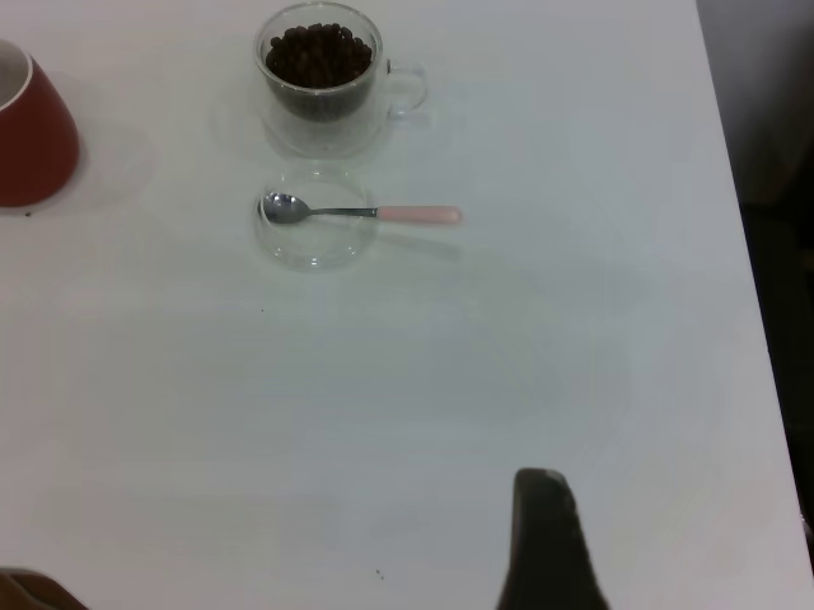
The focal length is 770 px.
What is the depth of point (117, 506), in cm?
44.8
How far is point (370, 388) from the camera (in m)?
0.487
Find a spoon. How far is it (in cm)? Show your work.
Position in the image: (281, 209)
Edges: (258, 206), (458, 222)
Apparent span = √((458 − 258)² + (222 − 206)²) = 201 px
Actual span ≈ 14.2 cm
Depth = focal length × actual span / apparent span = 770 × 14.2 / 201 = 54.4 cm
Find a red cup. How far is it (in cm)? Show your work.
Position in the image: (38, 127)
Edges: (39, 67), (39, 200)
Apparent span = 200 − 67 = 133 px
Actual span ≈ 9.1 cm
Depth = focal length × actual span / apparent span = 770 × 9.1 / 133 = 52.7 cm
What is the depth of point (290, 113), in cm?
55.4
